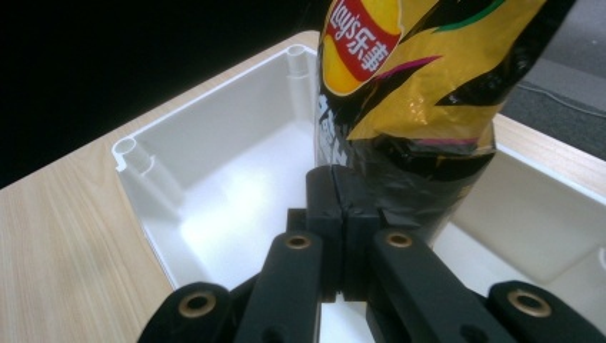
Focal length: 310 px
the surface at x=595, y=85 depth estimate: 124.9 cm
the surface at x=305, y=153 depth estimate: 31.6 cm
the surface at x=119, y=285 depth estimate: 25.4 cm
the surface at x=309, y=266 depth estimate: 6.3 cm
